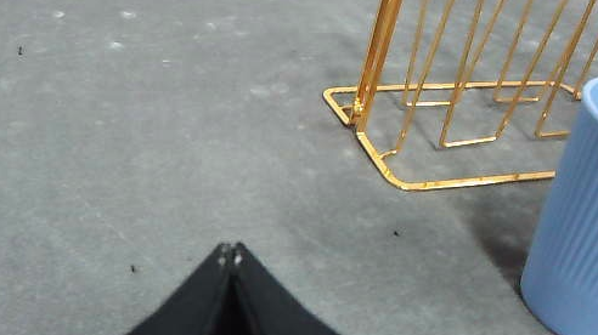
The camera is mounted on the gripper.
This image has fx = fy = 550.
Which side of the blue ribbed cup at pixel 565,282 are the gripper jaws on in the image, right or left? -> left
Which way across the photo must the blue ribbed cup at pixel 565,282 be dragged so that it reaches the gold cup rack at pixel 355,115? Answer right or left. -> left
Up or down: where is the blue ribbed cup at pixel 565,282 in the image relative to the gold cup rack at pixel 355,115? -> down
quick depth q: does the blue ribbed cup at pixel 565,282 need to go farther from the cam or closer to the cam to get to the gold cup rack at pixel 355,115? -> farther
